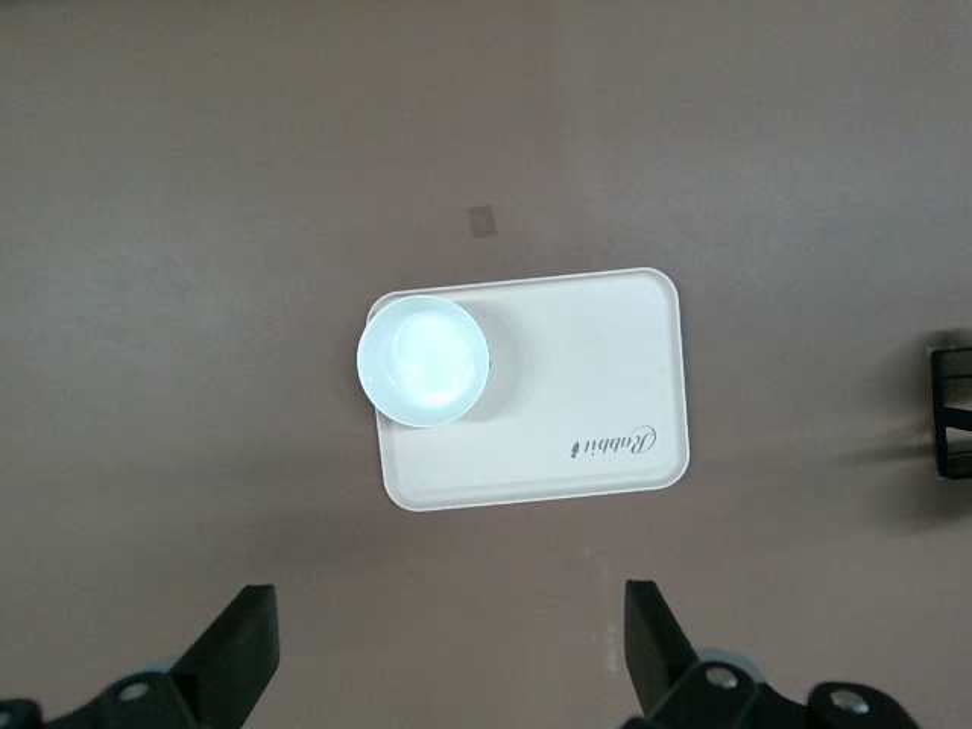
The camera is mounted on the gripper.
**how far r the fingers from the bowl near (422, 353)
(in inches)**
16.4

